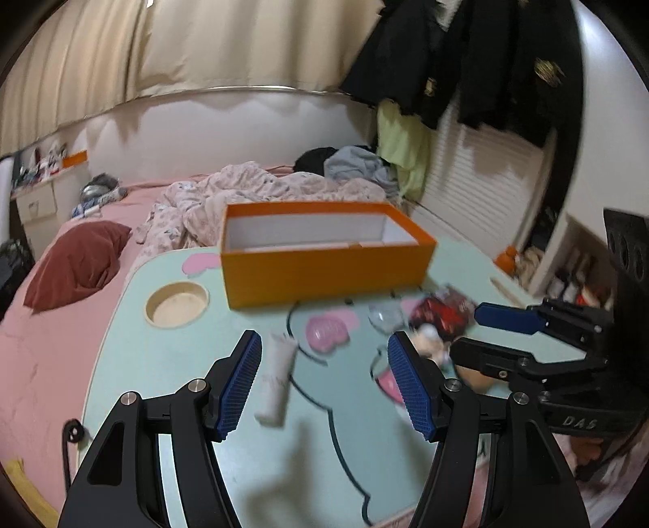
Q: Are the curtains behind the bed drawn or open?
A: The curtains are drawn shut.
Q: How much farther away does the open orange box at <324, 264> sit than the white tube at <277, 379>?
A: 0.075 m
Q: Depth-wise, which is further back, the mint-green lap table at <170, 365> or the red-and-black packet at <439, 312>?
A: The red-and-black packet
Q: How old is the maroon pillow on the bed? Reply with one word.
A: Unknown
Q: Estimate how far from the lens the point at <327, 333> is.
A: 0.218 m
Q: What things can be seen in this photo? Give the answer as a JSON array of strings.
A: ["orange box", "mint-green table", "shallow round beige dish", "white tube", "pink heart-shaped item", "red and black packet", "bed", "maroon pillow", "rumpled blanket", "curtains", "hanging dark jackets", "black robot grippers with blue pads"]
